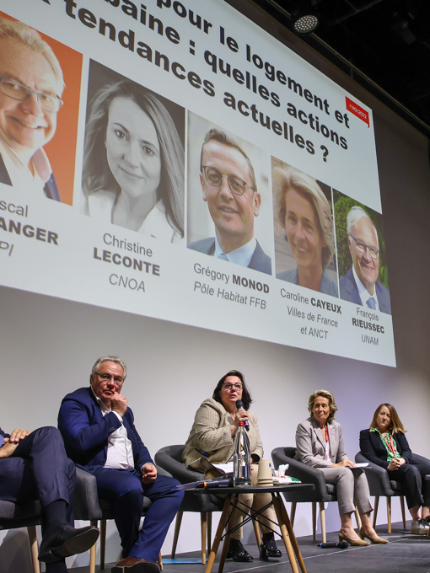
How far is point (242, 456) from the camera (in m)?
2.54
